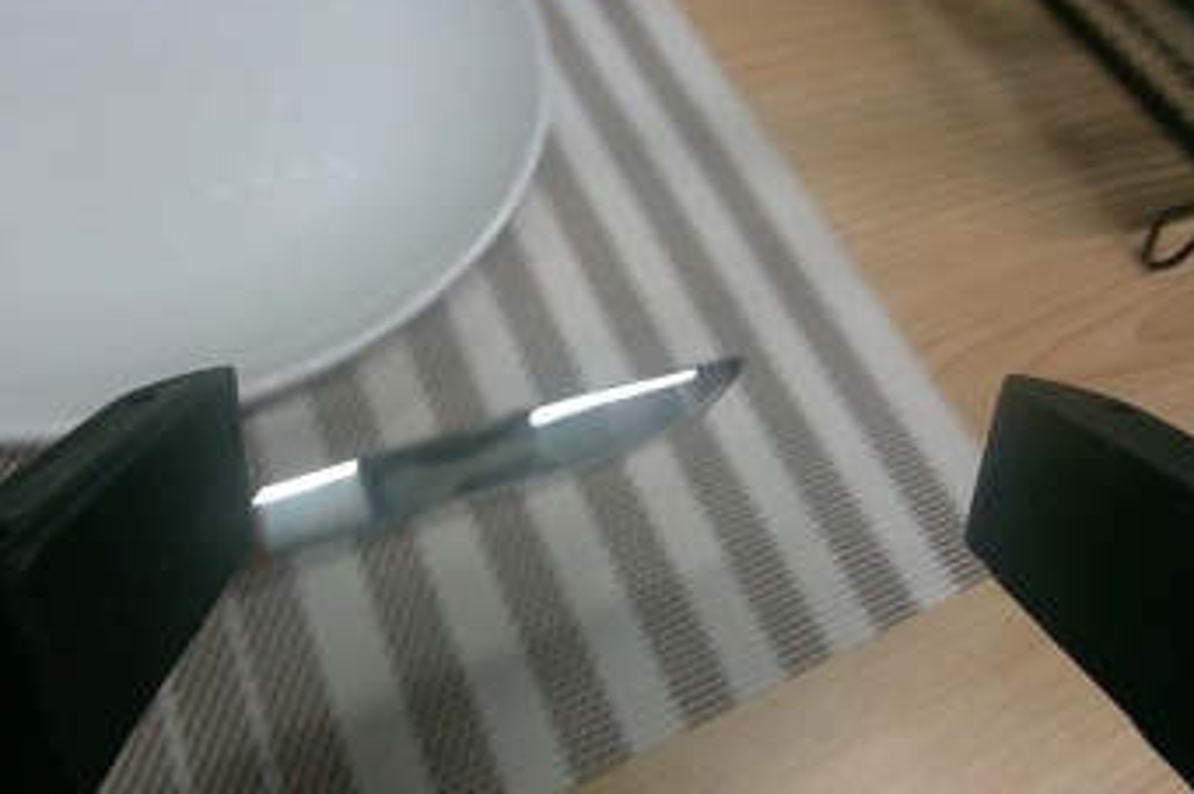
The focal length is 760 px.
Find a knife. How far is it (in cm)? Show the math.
Pixel: (376, 487)
Edge pixels: (492, 426), (510, 486)
Size in pixels = √((510 − 492)² + (486 − 426)²) = 63 px
Actual size ≈ 1.3 cm
Distance = focal length × actual size / size in pixels = 760 × 1.3 / 63 = 15.7 cm
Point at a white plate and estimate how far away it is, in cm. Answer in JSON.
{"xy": [166, 162], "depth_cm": 17.4}
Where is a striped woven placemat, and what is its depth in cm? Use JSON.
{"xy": [474, 652], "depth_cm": 13.7}
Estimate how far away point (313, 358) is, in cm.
13.9
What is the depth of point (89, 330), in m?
0.148
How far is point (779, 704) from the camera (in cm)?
14.1
